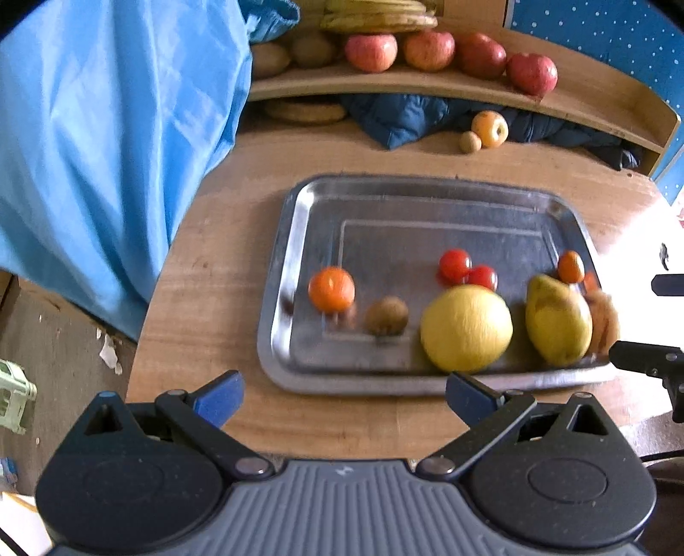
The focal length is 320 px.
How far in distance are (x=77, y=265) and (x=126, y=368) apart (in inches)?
38.63

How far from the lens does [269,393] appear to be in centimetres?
20.7

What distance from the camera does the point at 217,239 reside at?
27.7 cm

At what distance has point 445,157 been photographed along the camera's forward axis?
0.324 meters

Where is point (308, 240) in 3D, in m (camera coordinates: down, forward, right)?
(-0.045, 0.269, -0.032)

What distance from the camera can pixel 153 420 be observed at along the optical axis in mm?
75

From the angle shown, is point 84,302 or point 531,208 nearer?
point 531,208

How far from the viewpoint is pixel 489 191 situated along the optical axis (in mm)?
278

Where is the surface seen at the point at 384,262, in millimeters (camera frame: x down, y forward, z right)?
(-25, 255, 32)

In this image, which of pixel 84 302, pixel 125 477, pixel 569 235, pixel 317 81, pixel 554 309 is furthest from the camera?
pixel 84 302

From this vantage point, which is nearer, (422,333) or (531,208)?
(422,333)

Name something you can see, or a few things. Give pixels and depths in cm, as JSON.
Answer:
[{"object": "brown kiwi-like fruit", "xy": [385, 315], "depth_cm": 21.1}, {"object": "blue cloth", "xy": [107, 141], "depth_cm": 19.6}, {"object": "yellow-orange apple", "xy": [490, 128], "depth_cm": 30.5}, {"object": "orange fruit", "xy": [331, 288], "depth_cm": 21.7}, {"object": "small brown fruit", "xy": [470, 141], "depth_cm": 30.9}, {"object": "round yellow fruit", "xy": [465, 327], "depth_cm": 17.5}]

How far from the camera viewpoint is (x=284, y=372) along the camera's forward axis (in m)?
0.200

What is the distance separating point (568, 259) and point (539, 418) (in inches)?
8.36

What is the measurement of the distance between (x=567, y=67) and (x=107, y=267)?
668 millimetres

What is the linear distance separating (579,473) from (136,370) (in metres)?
0.282

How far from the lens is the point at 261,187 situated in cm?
31.0

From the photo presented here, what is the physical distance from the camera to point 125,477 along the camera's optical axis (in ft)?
0.141
